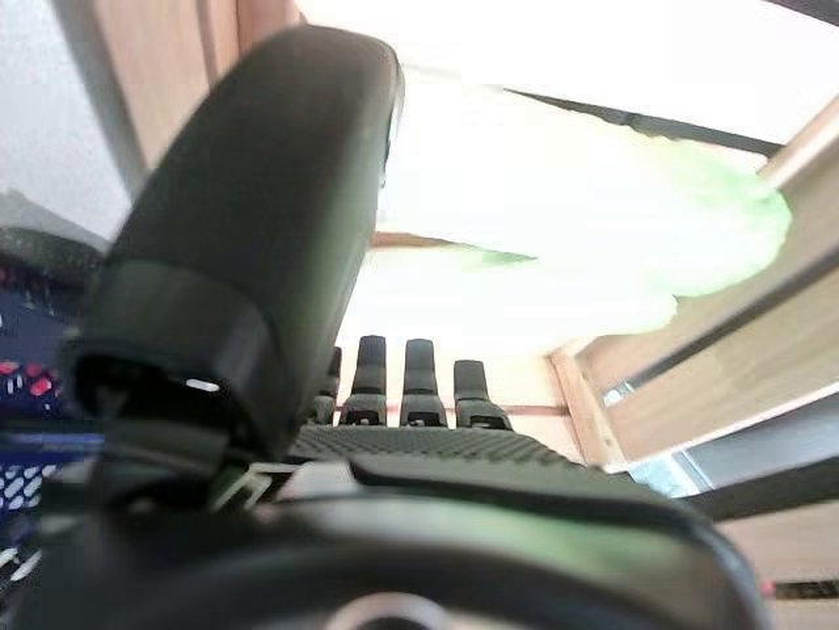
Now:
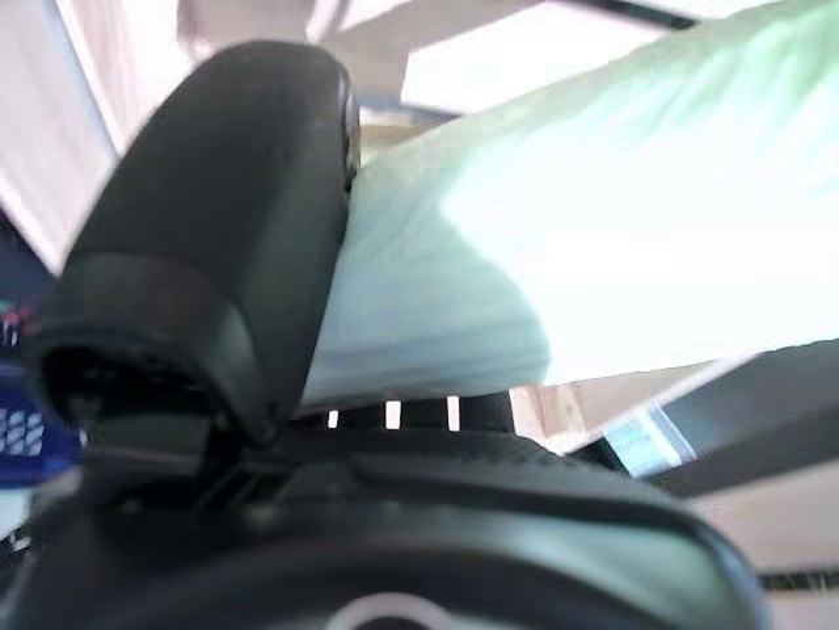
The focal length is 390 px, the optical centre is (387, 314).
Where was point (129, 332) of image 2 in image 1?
on the gripper
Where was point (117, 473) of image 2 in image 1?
on the gripper
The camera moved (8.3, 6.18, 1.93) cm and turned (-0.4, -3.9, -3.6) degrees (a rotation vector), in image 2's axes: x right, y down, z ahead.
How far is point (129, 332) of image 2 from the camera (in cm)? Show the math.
Match in image 1: it moves with the camera, so can't triangulate
Estimated depth: about 4.9 cm
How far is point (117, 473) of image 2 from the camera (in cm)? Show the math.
Match in image 1: it moves with the camera, so can't triangulate
Estimated depth: about 5.2 cm
